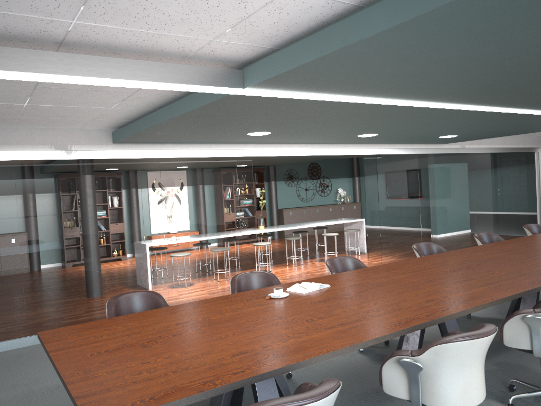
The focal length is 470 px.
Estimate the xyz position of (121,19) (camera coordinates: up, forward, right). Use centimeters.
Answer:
(76, 194, -62)

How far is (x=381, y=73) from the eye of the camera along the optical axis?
2.50 meters

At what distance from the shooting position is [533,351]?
2763mm

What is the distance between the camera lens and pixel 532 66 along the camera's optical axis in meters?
2.54

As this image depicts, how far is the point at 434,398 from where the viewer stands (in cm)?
215

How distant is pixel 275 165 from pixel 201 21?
10.5 meters

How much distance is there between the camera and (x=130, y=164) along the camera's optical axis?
532 centimetres

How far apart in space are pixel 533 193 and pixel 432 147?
3.51 metres

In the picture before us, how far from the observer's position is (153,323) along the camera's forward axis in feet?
8.96

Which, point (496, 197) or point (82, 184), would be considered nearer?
point (82, 184)

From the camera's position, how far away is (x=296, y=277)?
744 centimetres

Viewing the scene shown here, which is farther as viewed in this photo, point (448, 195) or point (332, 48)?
point (448, 195)

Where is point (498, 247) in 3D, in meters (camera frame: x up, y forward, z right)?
(-0.45, 4.83, 2.35)

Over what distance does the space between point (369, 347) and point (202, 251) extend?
248 cm

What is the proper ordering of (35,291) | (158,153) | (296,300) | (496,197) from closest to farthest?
(296,300), (35,291), (158,153), (496,197)

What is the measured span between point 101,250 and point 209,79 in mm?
3229

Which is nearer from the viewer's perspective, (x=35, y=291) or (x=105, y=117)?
(x=105, y=117)

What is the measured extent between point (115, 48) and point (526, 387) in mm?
3338

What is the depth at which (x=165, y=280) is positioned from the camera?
5.54m

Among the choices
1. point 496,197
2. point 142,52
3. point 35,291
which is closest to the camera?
point 142,52

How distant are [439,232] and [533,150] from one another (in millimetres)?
3499

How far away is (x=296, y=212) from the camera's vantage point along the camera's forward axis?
43.7 ft

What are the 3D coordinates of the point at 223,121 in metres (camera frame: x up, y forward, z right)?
(0.68, 3.94, -0.40)
